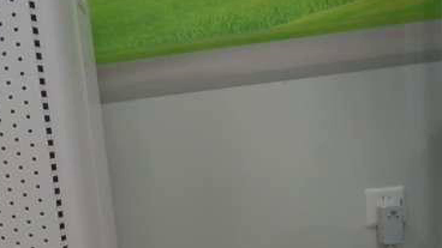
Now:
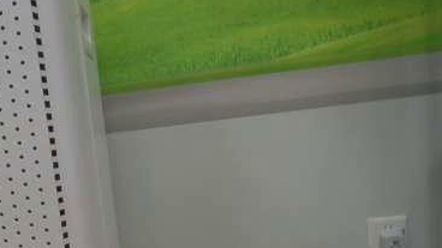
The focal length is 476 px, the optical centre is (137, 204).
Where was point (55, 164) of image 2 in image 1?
[47, 106]
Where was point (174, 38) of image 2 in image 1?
[170, 7]
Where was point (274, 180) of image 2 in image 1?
[271, 150]
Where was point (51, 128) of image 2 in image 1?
[42, 68]
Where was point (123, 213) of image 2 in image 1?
[118, 185]
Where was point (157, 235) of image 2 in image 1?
[153, 207]
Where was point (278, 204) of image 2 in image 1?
[275, 175]
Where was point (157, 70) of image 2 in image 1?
[153, 38]
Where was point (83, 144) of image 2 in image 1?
[75, 88]
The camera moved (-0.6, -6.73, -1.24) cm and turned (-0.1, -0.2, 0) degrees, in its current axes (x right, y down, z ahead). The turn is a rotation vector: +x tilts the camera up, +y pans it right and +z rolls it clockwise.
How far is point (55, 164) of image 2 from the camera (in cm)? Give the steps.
Same point in image 1: (47, 106)
Lens distortion: small
Corrected for the turn = (47, 106) rotated by (0.1, 0.2, 0) degrees = (49, 105)
Disparity in y = 105 - 164 = -59 px
Pixels from centre = 105 - 204 = -99 px
Depth = (focal length * move down - pixels from centre * move ahead) / disparity = (476 * (-6.73) - (-99) * (-1.24)) / (-59) = (-3203.48 - 122.76) / (-59) = -3326.24 / (-59) = 56.4 cm
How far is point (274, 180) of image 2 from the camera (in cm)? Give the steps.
Same point in image 1: (271, 150)
Lens distortion: small
Corrected for the turn = (271, 150) rotated by (0.1, 0.2, 0) degrees = (273, 149)
Disparity in y = 149 - 180 = -31 px
Pixels from centre = 149 - 204 = -55 px
Depth = (focal length * move down - pixels from centre * move ahead) / disparity = (476 * (-6.73) - (-55) * (-1.24)) / (-31) = (-3203.48 - 68.2) / (-31) = -3271.68 / (-31) = 105.5 cm
